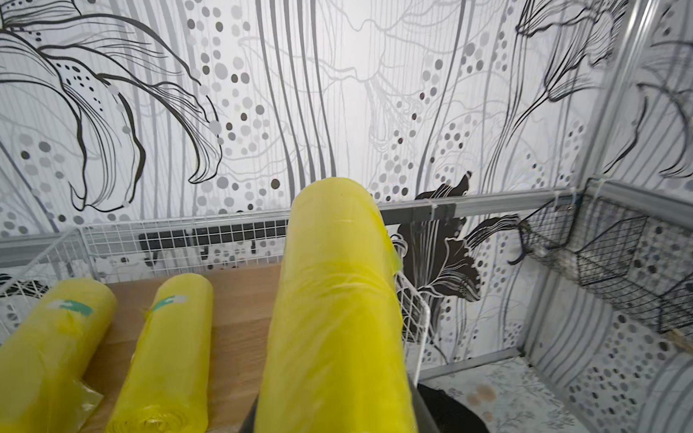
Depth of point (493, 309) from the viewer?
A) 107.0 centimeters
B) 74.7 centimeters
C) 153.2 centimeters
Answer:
B
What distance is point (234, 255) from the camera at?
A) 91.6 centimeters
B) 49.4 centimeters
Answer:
B
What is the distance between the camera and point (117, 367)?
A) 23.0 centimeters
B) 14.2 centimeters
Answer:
A
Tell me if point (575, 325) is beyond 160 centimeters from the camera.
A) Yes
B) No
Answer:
B
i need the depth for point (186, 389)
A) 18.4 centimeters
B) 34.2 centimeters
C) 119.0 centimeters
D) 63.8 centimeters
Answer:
A
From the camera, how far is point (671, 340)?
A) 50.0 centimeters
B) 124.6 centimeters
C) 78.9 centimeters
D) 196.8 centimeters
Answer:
A
